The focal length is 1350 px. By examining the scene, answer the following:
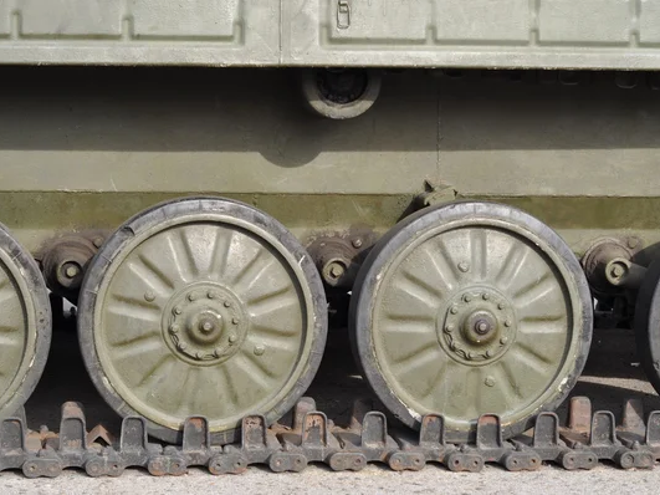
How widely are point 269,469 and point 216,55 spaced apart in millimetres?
1650

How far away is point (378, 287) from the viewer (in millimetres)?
5468

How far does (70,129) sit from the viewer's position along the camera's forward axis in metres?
5.65

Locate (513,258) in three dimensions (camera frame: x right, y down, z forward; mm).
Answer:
(760, 44, 5585)

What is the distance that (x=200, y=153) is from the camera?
573cm

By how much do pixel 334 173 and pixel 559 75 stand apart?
1043 mm

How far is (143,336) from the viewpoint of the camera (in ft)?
17.9

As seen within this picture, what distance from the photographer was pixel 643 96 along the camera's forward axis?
593cm

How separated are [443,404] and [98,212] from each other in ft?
5.48

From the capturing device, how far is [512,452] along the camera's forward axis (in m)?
5.48

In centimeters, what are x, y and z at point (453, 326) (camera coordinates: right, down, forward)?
(50, 32, 553)

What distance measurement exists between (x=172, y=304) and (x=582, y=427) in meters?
1.80

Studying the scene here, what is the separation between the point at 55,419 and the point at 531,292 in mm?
2210

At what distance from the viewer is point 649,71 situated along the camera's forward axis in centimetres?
568

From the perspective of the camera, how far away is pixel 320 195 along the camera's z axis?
5.84 meters

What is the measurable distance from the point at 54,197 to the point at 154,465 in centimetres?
124

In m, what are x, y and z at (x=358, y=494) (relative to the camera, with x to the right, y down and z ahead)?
(0.11, 0.94, 5.13)

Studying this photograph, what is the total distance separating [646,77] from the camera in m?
5.80
